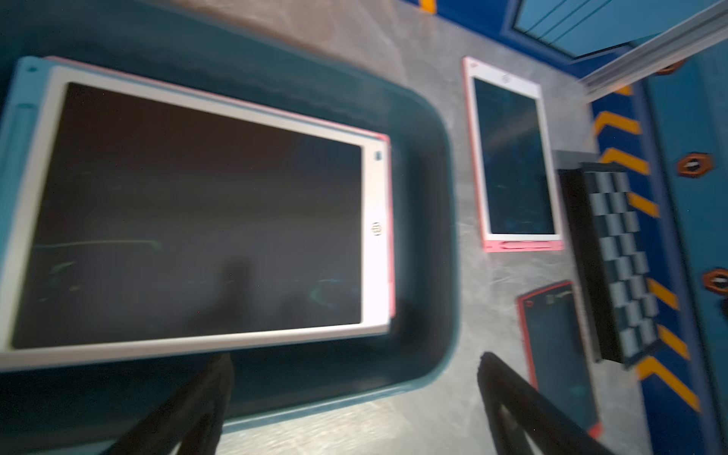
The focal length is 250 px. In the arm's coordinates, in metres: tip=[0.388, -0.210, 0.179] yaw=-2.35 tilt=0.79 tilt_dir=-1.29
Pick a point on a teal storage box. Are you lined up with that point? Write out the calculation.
Teal storage box: pixel (72, 405)
Going straight down, the gripper lands at: (286, 318)
Offset right in the image ≈ -0.131 m
Offset up in the image ≈ -0.044 m
Image right, in the arm's axes = (cos(yaw), sin(yaw)) = (cos(-2.35), sin(-2.35)) = (-0.703, -0.711)
Image up, in the arm's axes = (-sin(yaw), cos(yaw)) = (0.711, -0.703)
Move = offset right * image right + offset up * image up = -0.131 * (-0.703, -0.711) + (-0.044) * (0.711, -0.703) = (0.061, 0.124) m
Target = tip + move = (0.388, -0.210) + (0.061, 0.124) = (0.449, -0.086) m
Length of the move = sqrt(0.061^2 + 0.124^2) = 0.138 m
Lined up (within 0.02 m)? 0.138 >= 0.02, so no
